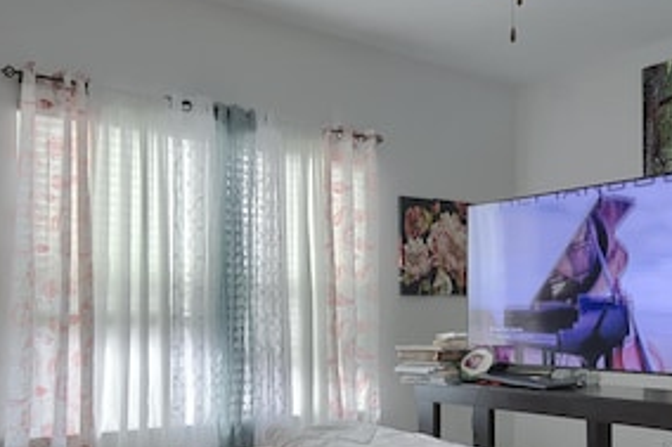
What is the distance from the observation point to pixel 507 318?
296 cm

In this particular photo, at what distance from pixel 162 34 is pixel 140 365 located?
1584 millimetres

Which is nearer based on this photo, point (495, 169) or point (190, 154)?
point (190, 154)

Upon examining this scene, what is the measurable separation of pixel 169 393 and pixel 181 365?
15cm

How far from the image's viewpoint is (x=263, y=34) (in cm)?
385

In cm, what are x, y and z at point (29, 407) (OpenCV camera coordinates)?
(-128, 77, 281)

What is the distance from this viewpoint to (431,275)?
173 inches

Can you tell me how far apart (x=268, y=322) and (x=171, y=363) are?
0.55m

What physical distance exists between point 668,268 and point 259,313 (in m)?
1.88

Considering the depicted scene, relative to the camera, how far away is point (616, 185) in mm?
2667

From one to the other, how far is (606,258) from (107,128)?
220 centimetres

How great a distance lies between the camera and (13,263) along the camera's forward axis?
2.92 meters

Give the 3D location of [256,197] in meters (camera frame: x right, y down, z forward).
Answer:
(-0.41, -0.11, 3.60)

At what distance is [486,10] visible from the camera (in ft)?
12.6

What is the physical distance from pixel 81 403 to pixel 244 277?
98 cm

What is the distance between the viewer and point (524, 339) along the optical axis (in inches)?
113

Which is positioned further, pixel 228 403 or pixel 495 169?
pixel 495 169

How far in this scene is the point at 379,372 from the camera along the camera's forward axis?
4.02 meters

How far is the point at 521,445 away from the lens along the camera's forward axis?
4658 millimetres

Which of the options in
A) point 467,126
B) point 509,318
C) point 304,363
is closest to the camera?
point 509,318

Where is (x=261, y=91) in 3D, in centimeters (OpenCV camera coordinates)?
(-39, -67, 379)

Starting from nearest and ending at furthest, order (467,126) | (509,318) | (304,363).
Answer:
(509,318), (304,363), (467,126)

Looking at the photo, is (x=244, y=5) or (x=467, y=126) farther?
(x=467, y=126)
